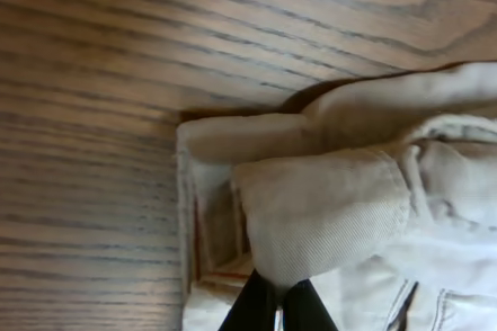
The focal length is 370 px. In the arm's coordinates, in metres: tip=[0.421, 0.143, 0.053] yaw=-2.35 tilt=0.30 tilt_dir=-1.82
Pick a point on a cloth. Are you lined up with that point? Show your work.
Cloth: at (442, 186)
Spot straight below the gripper: (245, 207)
Offset right in the picture ≈ 0.074 m
Offset up in the picture ≈ 0.008 m
Picture right, in the arm's axes = (cos(yaw), sin(yaw)) = (cos(-2.35), sin(-2.35)) = (-0.703, -0.711)
Picture up, in the arm's axes = (-sin(yaw), cos(yaw)) = (0.711, -0.703)
Move = offset right × picture right + offset up × picture up = 0.074 × (-0.703, -0.711) + 0.008 × (0.711, -0.703) = (-0.046, -0.058) m
Goal = tip + move = (0.421, 0.143) + (-0.046, -0.058) = (0.375, 0.085) m
Length of the move = √((-0.046)² + (-0.058)²) = 0.074 m
Lined up (within 0.02 m)? 0.074 ≥ 0.02, so no
